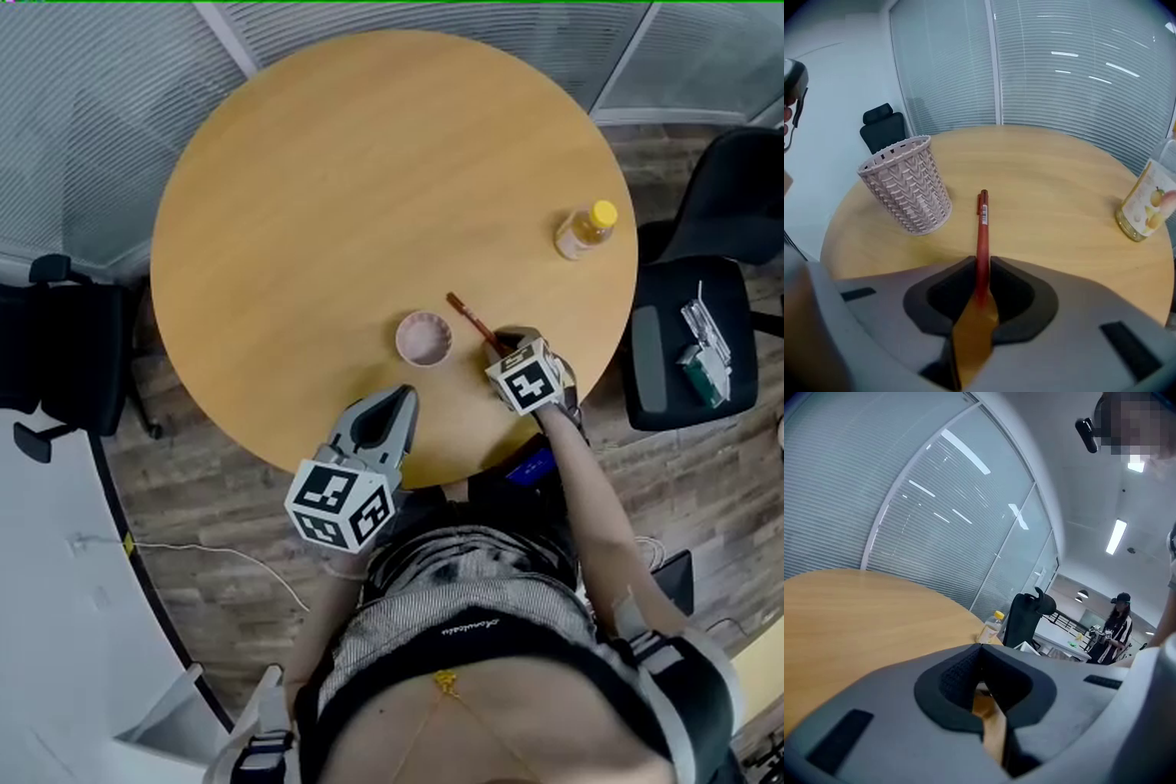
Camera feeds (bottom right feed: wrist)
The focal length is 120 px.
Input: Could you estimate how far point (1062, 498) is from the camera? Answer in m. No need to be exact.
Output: 1.69 m.
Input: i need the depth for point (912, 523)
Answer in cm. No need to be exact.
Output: Point (912, 523) sits about 64 cm away.
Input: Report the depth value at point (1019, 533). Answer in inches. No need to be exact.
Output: It's about 53 in away.
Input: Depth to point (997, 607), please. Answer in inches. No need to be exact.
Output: Around 70 in.
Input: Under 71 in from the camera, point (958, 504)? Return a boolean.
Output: true
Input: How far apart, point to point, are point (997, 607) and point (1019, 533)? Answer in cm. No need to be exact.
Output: About 110 cm, straight-line.
